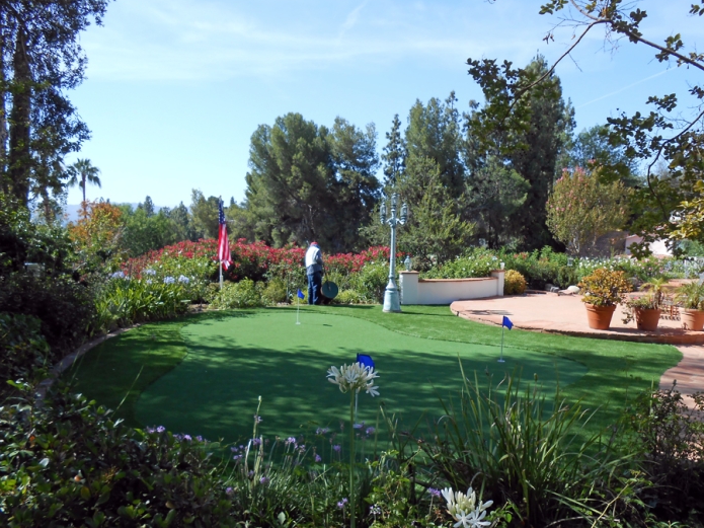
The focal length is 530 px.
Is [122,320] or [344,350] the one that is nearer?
[344,350]

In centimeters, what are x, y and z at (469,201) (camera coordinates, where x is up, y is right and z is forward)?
(360, 672, 3015)

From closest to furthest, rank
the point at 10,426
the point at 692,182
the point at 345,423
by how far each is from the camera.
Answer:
the point at 10,426 < the point at 692,182 < the point at 345,423

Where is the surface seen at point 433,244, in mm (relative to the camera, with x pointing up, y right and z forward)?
(596, 2499, 16263)

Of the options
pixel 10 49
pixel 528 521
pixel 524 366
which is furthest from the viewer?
pixel 10 49

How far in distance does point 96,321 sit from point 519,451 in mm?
6994

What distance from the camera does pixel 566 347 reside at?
814 centimetres

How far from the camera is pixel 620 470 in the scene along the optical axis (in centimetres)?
288

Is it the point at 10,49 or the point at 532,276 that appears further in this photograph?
the point at 532,276

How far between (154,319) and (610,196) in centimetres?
2239

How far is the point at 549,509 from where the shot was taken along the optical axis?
248cm

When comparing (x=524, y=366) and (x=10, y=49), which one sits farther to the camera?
(x=10, y=49)

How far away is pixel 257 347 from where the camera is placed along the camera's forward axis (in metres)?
7.57

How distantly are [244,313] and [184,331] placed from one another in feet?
7.63

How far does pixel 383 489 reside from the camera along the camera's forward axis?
91.4 inches

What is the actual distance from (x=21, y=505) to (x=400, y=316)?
987 centimetres

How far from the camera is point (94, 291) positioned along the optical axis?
912 cm

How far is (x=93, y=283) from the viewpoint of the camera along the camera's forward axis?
9.54m

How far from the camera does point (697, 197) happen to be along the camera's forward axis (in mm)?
3095

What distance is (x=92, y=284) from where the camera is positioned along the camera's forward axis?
9.40m

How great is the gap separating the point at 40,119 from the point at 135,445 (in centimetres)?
930

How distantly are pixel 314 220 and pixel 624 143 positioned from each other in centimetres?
3412

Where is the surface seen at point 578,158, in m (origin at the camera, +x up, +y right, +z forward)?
(7.09, 15.27, 35.51)
